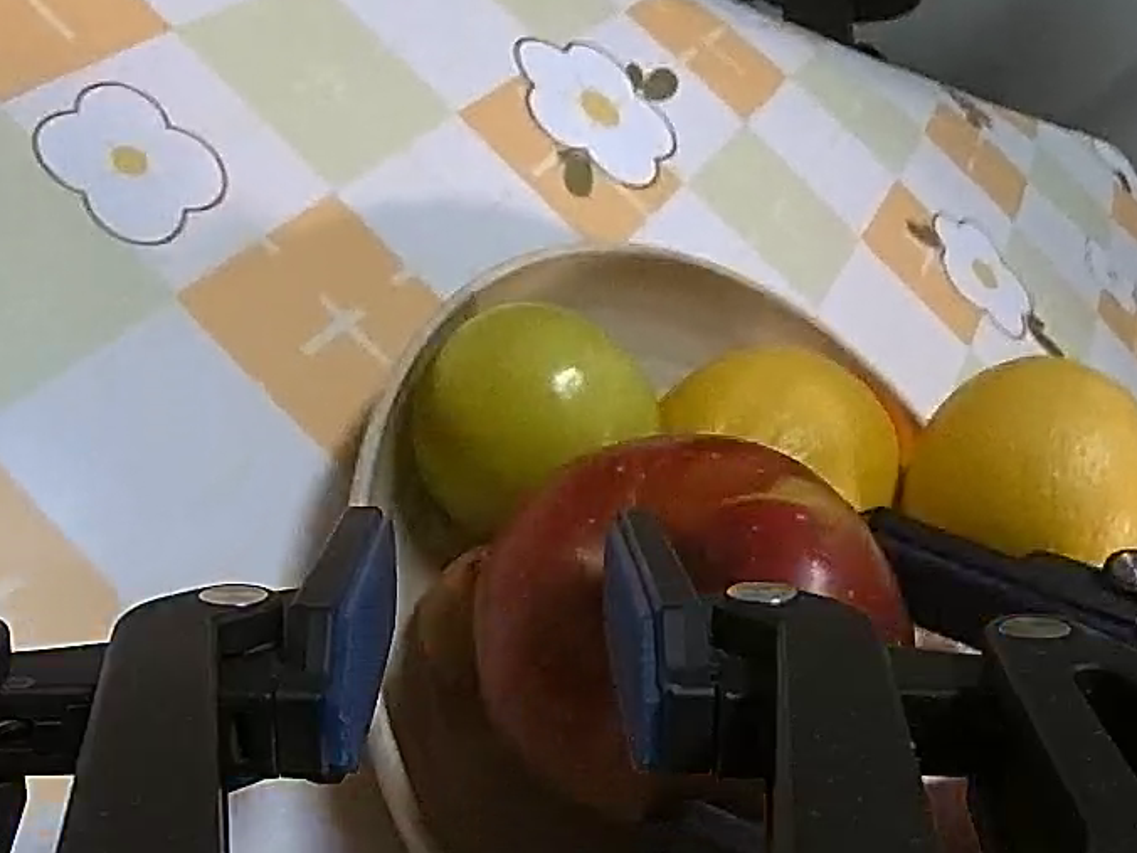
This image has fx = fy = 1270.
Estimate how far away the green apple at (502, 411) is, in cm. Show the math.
True size ≈ 4.3 cm
Opposite edges: (416, 465), (615, 342)
Size in pixels = √((615 - 416)² + (465 - 342)²) = 234 px
Distance from the camera = focal length · true size / size in pixels = 1270 · 4.3 / 234 = 23.3 cm
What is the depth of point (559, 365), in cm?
22.4
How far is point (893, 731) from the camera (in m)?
0.081
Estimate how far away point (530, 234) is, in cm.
32.1
